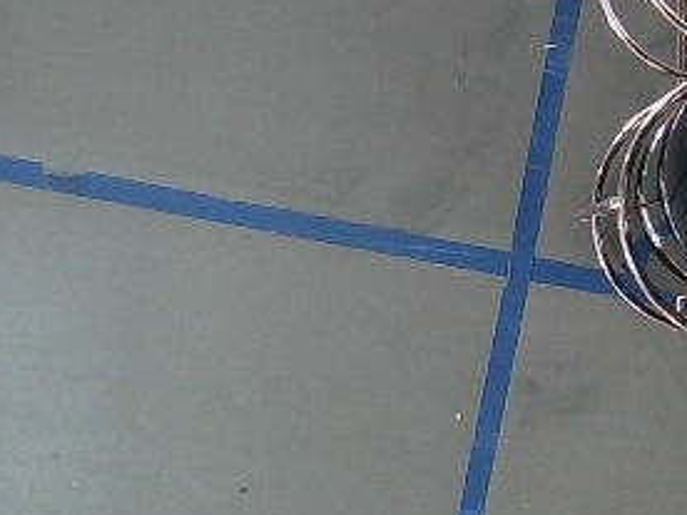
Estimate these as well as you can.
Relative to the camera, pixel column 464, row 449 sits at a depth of 45.9 cm.
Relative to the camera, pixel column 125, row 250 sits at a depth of 47.0 cm.
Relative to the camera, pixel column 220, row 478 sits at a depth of 46.8 cm.
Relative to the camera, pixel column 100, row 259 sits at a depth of 47.1 cm.
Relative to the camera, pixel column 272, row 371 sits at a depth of 46.6 cm.
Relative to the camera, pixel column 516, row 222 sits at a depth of 45.5 cm.
